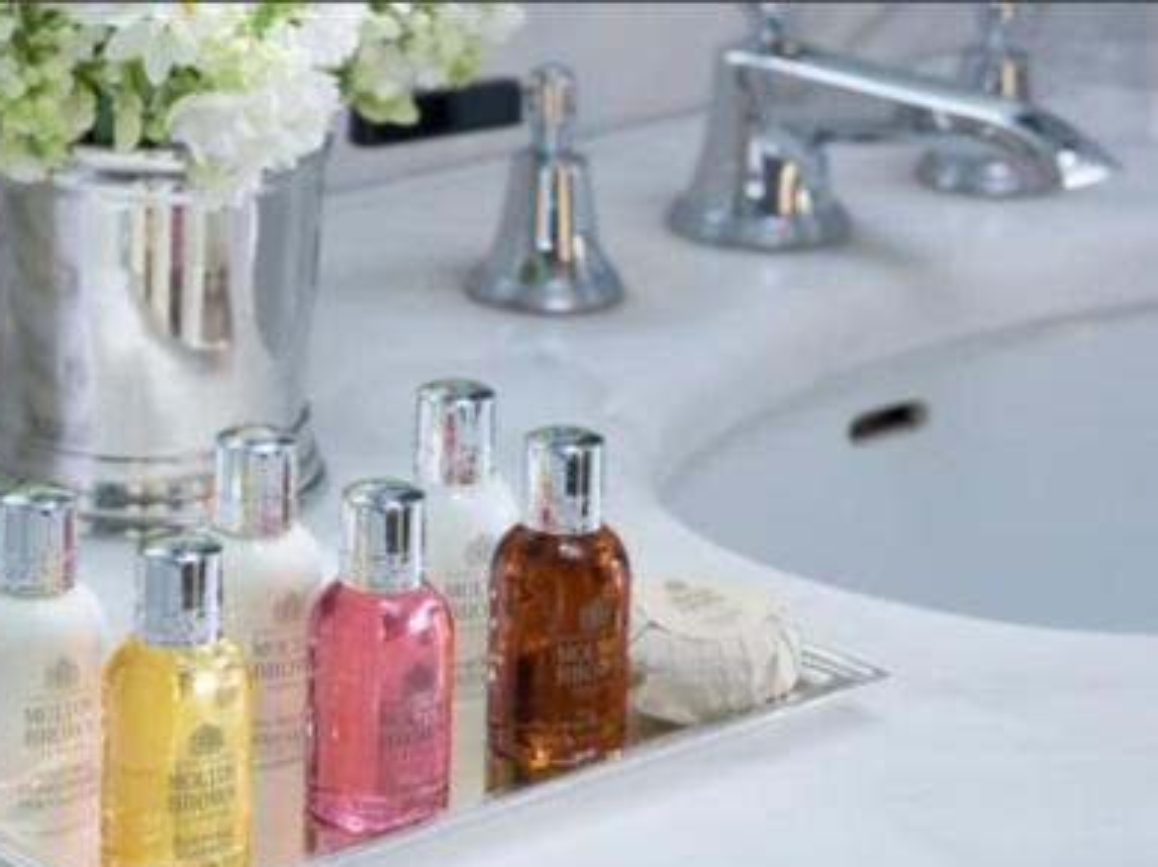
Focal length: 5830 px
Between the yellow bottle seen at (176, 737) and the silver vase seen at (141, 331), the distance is twenty-seven centimetres.
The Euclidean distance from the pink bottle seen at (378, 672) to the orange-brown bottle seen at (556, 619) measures seven centimetres.
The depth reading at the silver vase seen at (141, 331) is one hundred seventy-two centimetres.
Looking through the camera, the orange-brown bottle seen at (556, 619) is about one hundred fifty-five centimetres away.
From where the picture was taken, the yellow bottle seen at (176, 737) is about one hundred forty-seven centimetres away.
